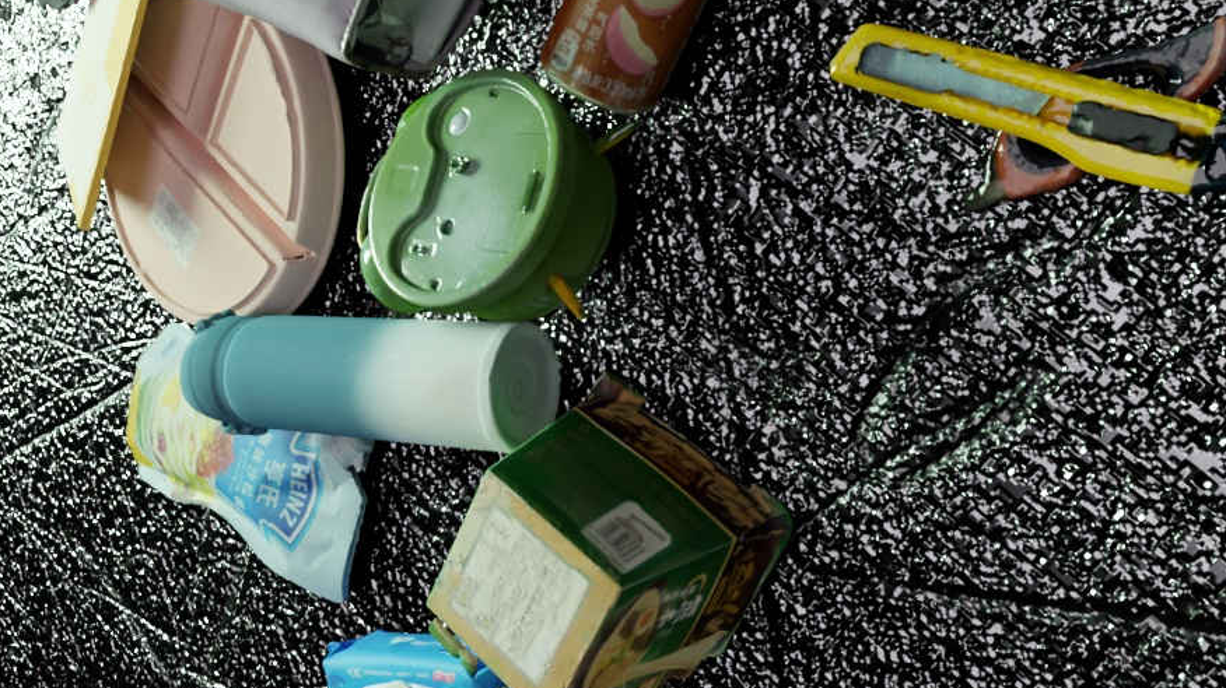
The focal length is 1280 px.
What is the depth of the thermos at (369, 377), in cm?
67.3
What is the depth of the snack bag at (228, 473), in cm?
76.7
